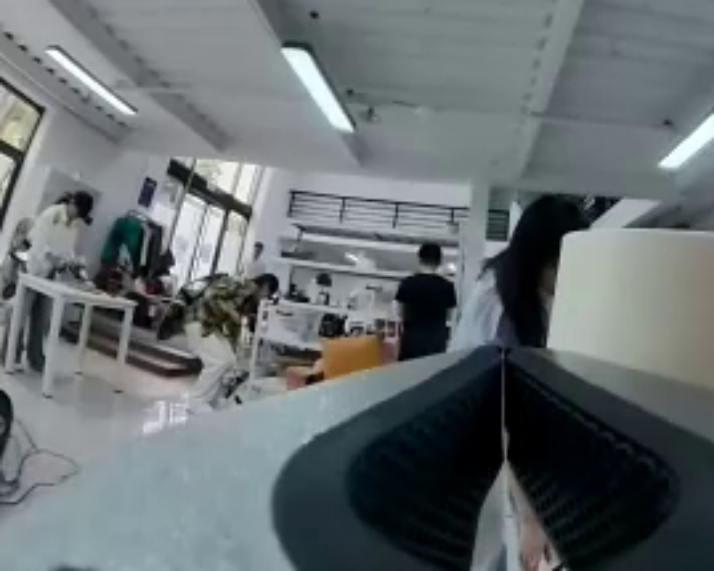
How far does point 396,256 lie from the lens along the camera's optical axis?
4.65m

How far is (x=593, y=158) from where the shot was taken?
3.74m

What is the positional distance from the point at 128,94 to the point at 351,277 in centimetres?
335.4

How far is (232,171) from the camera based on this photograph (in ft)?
21.30

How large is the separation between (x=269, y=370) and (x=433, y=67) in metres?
3.55

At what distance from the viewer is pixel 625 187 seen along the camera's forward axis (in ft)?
12.86

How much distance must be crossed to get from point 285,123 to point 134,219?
3312mm

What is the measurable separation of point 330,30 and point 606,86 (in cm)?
224.7

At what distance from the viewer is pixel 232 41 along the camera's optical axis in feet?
9.90

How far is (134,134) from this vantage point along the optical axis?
18.138 ft

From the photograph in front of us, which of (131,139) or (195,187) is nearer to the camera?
(131,139)

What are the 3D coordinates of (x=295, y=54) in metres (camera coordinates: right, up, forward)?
(-0.483, 1.459, 2.418)

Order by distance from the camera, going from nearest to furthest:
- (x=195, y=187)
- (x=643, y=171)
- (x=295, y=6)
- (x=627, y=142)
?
(x=295, y=6) → (x=627, y=142) → (x=643, y=171) → (x=195, y=187)

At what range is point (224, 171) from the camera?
254.70 inches

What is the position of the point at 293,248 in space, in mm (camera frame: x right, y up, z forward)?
(-751, 419, 4939)

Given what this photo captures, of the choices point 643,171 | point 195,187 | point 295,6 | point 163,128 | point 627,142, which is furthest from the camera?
point 195,187

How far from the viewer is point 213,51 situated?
127.51 inches

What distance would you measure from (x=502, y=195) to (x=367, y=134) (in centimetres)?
195.3

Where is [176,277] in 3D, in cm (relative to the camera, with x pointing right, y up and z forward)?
(-287.9, 2.7, 672.8)

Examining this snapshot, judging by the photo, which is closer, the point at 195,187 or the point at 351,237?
the point at 351,237

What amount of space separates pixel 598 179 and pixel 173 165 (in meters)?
6.41

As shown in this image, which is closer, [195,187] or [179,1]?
[179,1]

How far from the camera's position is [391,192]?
551.3 centimetres
